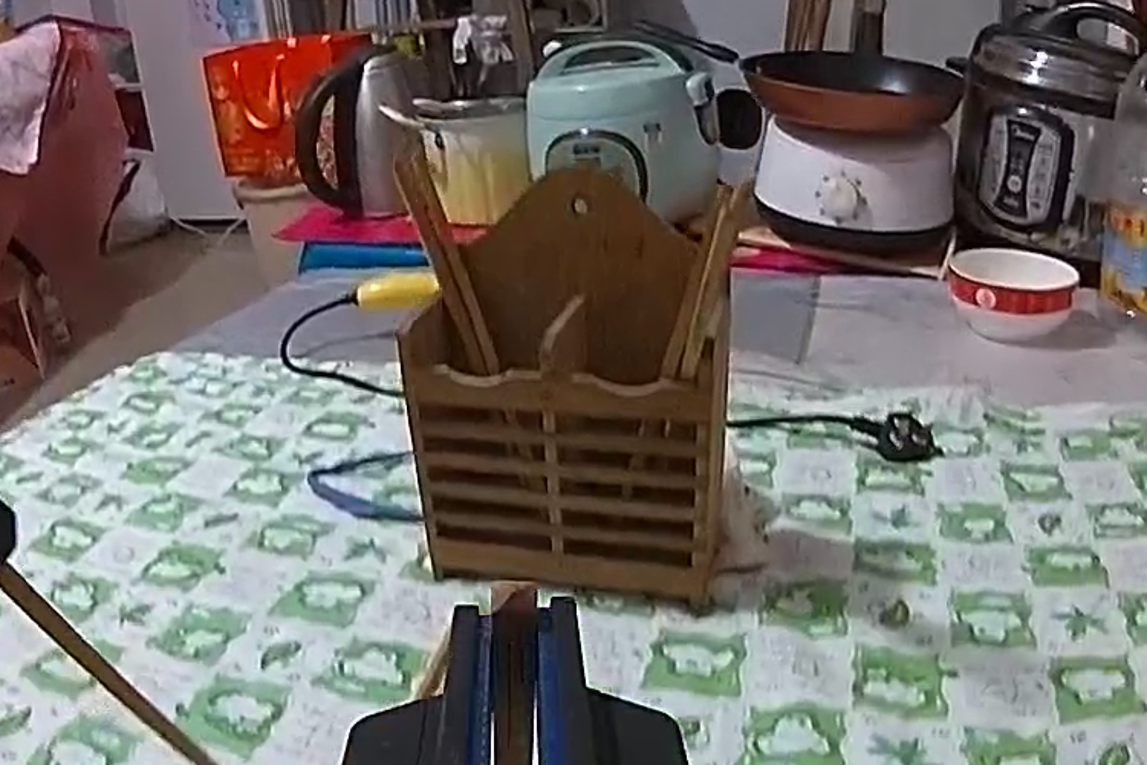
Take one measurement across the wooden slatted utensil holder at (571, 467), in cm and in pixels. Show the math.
Real span ≈ 14.9 cm
Edge pixels: (402, 376), (726, 389)
Span in pixels = √((726 − 402)² + (389 − 376)²) = 324 px
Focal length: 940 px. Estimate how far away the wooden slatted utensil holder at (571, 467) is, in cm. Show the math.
Depth = focal length × real span ÷ span in pixels = 940 × 14.9 ÷ 324 = 43.2 cm
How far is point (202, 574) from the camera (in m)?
0.49
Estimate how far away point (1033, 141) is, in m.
0.83
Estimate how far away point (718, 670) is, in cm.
39.6
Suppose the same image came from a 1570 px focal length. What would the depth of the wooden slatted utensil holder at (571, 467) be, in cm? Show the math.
Depth = focal length × real span ÷ span in pixels = 1570 × 14.9 ÷ 324 = 72.2 cm
